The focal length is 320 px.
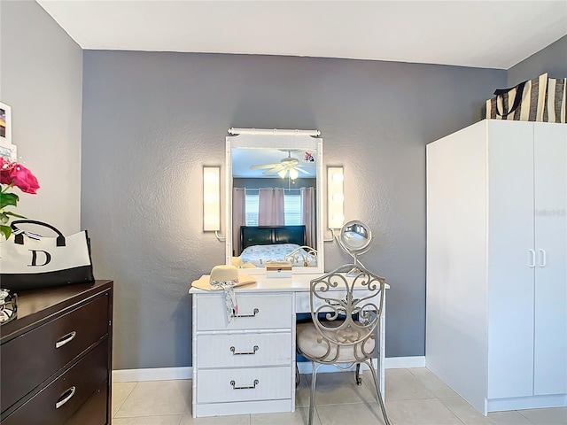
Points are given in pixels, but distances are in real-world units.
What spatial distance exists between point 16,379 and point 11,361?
0.08 m

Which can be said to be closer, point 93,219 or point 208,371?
point 208,371

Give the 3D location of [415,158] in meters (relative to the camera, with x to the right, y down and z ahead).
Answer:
(1.08, -0.45, 2.65)

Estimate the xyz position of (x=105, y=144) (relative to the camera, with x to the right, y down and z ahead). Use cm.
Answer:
(-134, -51, 244)

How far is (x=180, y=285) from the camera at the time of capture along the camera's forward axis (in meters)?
2.48

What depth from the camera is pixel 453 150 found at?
2.32 meters

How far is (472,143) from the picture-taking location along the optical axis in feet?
6.95

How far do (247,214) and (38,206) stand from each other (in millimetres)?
1325

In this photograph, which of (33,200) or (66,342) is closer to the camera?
(66,342)

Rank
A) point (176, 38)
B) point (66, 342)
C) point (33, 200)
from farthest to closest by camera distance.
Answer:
point (176, 38)
point (33, 200)
point (66, 342)

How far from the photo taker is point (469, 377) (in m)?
2.13

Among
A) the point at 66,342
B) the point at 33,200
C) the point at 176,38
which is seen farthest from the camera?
the point at 176,38

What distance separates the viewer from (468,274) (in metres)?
2.15

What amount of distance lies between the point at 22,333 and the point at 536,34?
334 centimetres

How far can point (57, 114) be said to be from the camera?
2143mm

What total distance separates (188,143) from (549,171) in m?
2.47

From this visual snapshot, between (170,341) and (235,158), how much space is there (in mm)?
1488

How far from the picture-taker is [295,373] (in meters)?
2.12

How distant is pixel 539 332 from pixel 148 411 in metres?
2.51

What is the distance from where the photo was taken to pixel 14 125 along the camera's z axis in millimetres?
1754

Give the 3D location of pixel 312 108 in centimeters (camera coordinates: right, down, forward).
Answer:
(23, -83, 258)

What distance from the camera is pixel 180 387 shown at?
234cm

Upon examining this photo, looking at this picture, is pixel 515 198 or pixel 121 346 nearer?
pixel 515 198
